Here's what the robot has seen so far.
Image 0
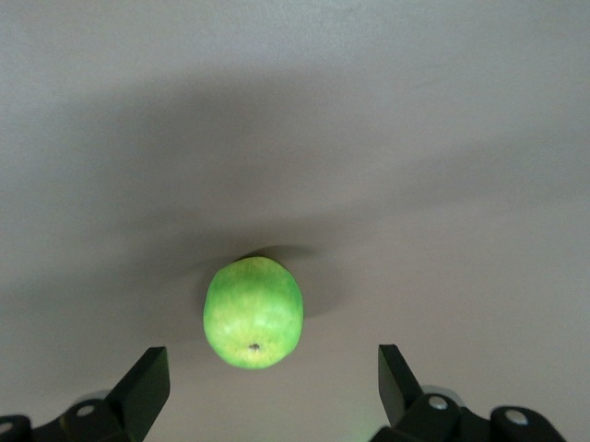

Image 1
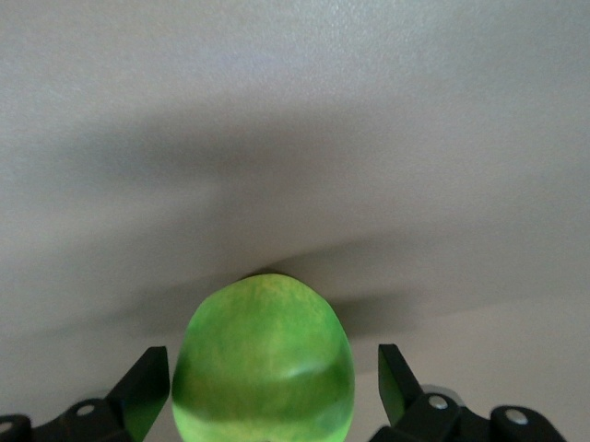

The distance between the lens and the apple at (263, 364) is 5 inches.
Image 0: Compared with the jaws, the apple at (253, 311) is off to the left.
